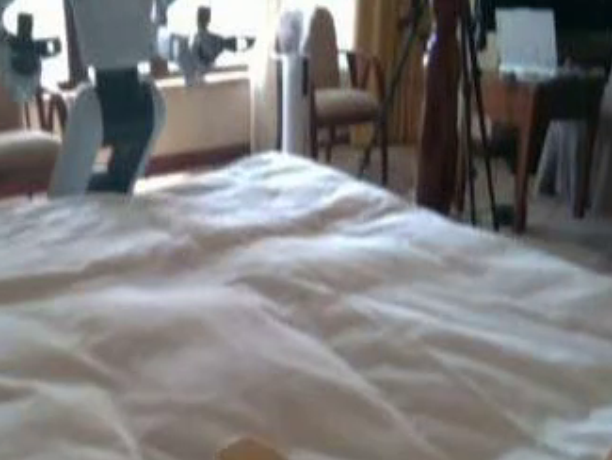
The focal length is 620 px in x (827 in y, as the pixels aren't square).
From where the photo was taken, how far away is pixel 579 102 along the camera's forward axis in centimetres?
364.2

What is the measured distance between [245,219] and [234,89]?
12.109 feet

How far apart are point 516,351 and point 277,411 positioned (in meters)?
0.32

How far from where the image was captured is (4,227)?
4.063 ft

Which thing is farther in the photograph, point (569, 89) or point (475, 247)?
point (569, 89)

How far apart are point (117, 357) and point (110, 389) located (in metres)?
0.06

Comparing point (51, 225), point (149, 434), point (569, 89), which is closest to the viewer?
point (149, 434)

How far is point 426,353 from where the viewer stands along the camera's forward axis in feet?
2.61

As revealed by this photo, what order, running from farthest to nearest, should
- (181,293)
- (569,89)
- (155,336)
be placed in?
(569,89) > (181,293) > (155,336)

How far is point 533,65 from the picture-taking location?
373.5cm

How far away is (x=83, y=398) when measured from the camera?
0.68 m

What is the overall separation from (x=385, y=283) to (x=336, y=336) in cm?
17.4

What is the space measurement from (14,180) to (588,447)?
2999 mm

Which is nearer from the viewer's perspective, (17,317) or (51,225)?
(17,317)

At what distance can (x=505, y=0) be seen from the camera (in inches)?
176.42

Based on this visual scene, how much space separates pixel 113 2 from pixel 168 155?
297.1 cm

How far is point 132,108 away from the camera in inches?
69.90

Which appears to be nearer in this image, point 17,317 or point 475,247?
point 17,317

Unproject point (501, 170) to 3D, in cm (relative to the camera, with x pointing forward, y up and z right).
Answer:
(448.8, 28.3, 129.9)

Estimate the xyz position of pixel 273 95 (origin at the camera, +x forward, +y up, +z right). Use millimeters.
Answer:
(4774, 755, -265)

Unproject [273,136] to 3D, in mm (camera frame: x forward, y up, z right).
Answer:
(4763, 522, -264)

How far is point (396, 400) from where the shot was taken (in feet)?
2.36

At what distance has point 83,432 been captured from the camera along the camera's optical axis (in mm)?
618
